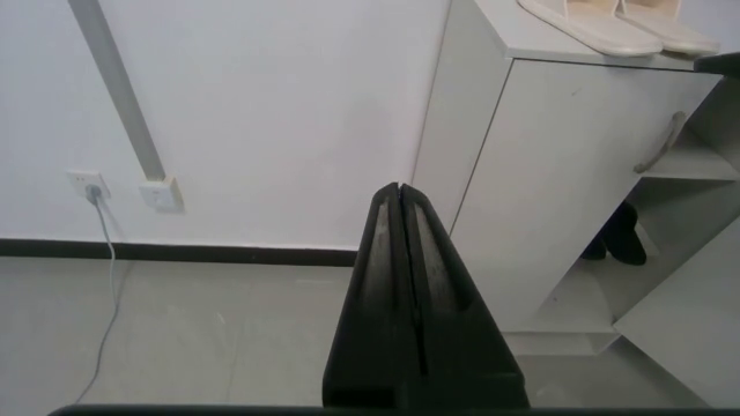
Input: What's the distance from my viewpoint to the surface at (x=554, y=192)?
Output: Roughly 21.9 inches from the viewpoint.
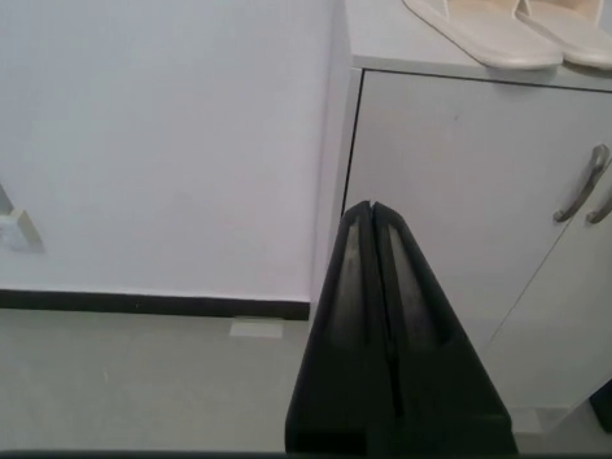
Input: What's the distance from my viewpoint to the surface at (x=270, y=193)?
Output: Roughly 31.1 inches from the viewpoint.
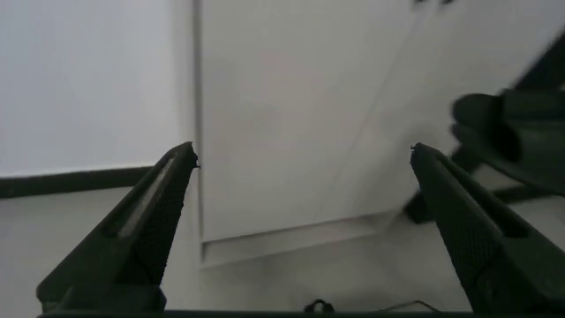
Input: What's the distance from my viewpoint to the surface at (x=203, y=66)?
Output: Roughly 11.8 inches from the viewpoint.
